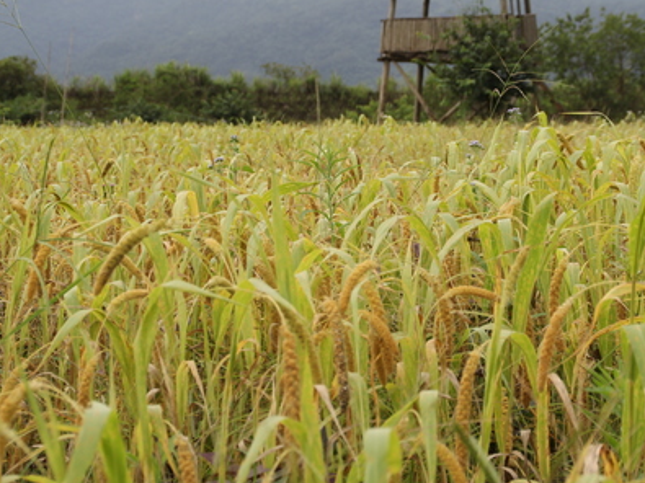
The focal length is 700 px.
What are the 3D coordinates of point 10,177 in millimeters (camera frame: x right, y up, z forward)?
(-1231, 259, 2924)

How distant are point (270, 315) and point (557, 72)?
25295 millimetres

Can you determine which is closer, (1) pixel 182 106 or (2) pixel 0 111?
(2) pixel 0 111

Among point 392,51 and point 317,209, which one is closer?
point 317,209

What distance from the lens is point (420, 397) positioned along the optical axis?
85cm

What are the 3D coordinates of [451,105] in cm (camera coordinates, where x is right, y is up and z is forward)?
(316, 335, 1687)

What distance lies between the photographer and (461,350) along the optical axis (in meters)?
1.55

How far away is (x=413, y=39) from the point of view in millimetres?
17990

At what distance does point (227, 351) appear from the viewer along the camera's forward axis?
160cm

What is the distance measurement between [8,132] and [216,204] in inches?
195

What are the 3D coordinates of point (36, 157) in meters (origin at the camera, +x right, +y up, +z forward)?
(-1.58, 0.47, 4.08)

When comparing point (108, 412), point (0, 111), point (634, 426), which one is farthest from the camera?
point (0, 111)

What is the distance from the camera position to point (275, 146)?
439 centimetres

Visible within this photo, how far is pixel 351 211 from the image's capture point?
7.61 ft

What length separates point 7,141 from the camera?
467 centimetres

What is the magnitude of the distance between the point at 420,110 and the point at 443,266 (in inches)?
781

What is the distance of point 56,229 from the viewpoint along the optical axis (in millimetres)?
2231

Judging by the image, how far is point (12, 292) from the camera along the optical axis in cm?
153

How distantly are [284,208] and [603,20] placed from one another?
2848 cm

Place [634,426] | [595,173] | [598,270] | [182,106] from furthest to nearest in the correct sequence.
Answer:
[182,106] > [595,173] > [598,270] > [634,426]

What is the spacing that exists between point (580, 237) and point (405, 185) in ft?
2.51

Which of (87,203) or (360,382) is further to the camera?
(87,203)

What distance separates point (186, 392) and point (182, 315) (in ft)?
0.60
